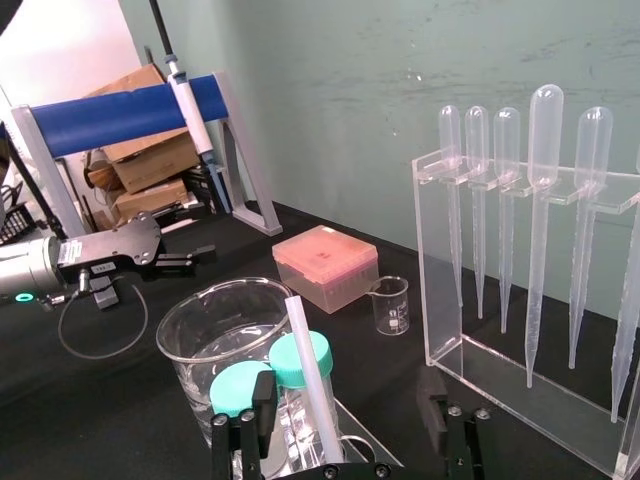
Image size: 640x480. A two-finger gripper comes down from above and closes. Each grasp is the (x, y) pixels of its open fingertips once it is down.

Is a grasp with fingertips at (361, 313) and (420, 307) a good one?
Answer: Yes

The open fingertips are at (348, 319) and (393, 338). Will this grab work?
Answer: No

